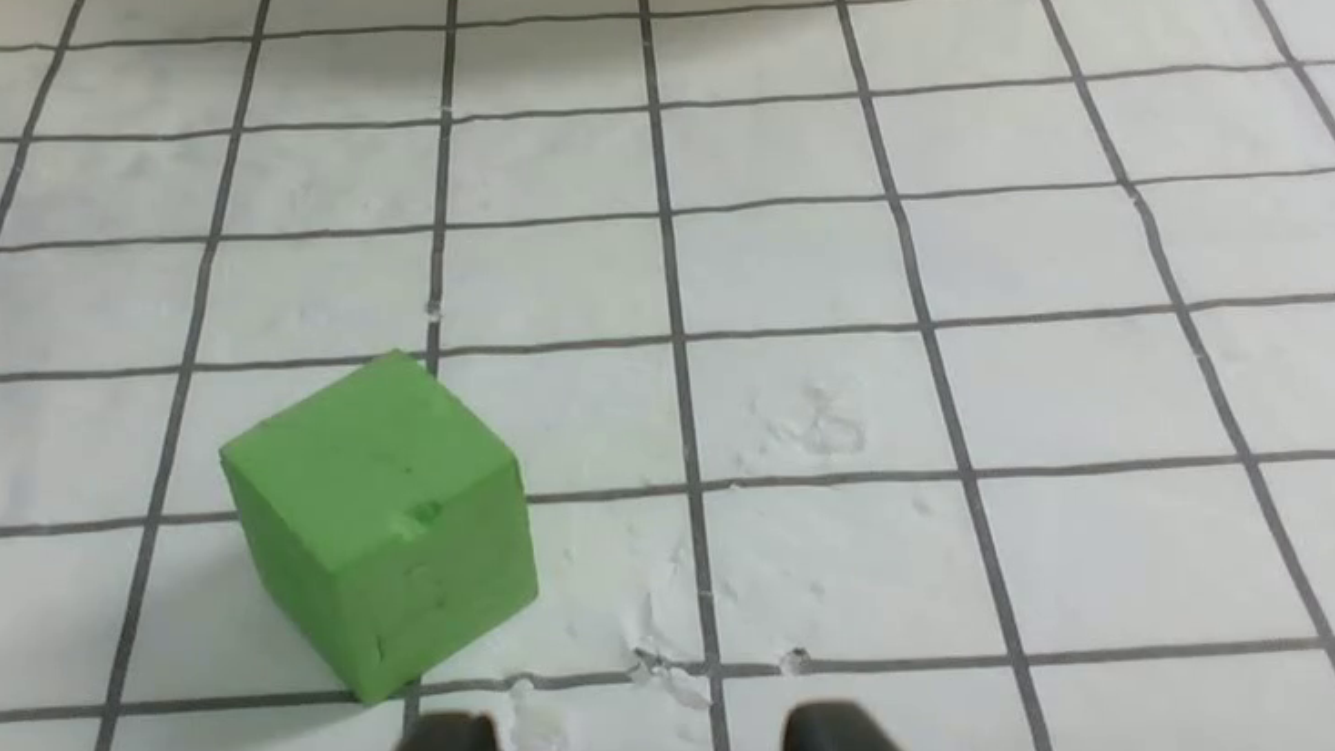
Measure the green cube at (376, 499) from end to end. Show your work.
Actual span ≈ 4.8 cm
Endpoints: (310, 393), (467, 645)
Apparent span = sqrt((467 - 310)^2 + (645 - 393)^2) = 297 px
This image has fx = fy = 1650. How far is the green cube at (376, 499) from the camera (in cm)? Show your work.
Depth = focal length * actual span / apparent span = 1650 * 4.8 / 297 = 26.7 cm
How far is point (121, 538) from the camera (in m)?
0.294
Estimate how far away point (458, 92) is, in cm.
39.0
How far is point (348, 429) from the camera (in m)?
0.258
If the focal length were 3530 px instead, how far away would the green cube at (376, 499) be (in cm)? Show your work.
Depth = focal length * actual span / apparent span = 3530 * 4.8 / 297 = 57.1 cm
